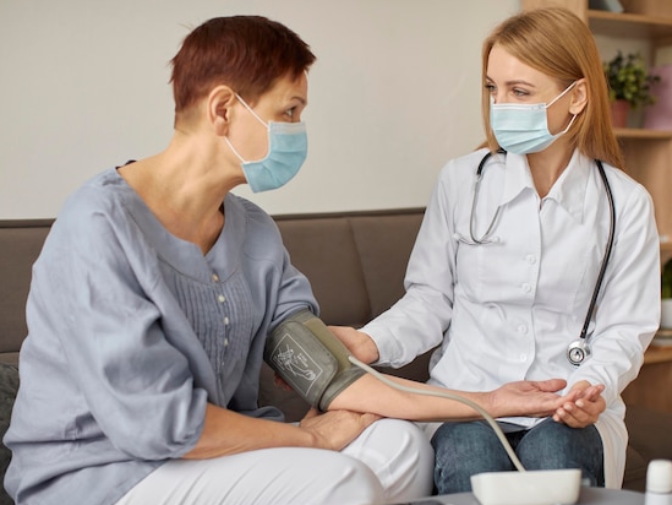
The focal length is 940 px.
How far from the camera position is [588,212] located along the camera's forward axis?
76.2 inches

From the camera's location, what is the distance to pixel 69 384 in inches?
55.3

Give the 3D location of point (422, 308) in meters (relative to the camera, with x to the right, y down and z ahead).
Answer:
(0.18, 0.12, 1.97)

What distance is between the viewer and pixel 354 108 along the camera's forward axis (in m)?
2.75

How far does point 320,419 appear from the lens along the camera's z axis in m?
1.60

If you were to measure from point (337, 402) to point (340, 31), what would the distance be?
4.56 ft

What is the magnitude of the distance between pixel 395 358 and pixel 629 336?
46 cm

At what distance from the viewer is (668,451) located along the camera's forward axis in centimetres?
220

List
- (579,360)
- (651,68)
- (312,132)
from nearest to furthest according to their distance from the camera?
(579,360)
(312,132)
(651,68)

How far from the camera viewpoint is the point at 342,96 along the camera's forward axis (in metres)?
2.72

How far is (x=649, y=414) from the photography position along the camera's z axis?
2.43 metres

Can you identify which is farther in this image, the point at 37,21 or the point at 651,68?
the point at 651,68

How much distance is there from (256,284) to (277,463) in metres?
0.37

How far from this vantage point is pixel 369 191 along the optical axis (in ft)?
9.13

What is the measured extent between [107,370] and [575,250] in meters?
1.01

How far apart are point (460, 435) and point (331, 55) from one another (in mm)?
1342

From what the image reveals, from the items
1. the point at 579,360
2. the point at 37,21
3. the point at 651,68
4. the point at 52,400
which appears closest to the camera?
the point at 52,400

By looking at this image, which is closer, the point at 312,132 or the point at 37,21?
the point at 37,21

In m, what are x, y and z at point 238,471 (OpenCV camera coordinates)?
(-0.14, 0.32, 1.38)

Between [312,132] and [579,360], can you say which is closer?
[579,360]

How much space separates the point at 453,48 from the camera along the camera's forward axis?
293cm

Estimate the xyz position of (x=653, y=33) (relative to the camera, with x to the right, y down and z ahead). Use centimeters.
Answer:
(113, -78, 336)

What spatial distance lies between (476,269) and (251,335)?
1.83ft
